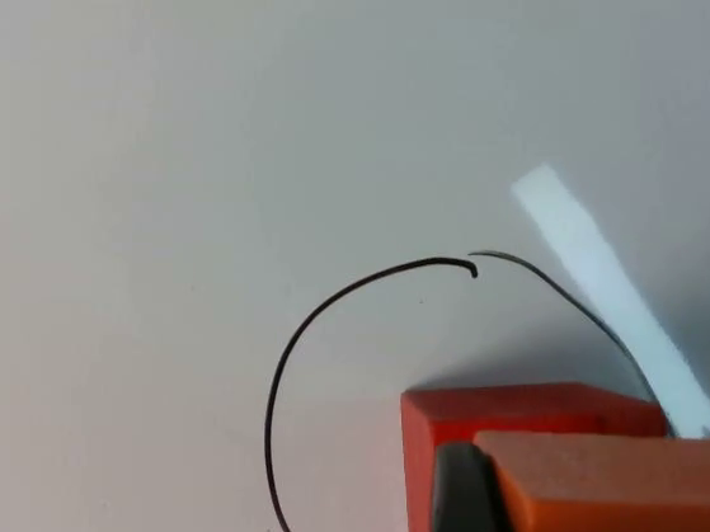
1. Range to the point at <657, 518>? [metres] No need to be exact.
I'd say 0.09m.
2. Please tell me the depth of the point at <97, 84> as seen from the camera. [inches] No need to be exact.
Roughly 9in from the viewpoint.
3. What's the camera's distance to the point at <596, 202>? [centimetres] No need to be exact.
Close to 22cm.
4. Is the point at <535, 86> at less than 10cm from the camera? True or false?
false
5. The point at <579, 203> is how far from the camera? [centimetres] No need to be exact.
22cm or so.
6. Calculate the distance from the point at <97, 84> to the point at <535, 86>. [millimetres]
Best guess: 123mm.
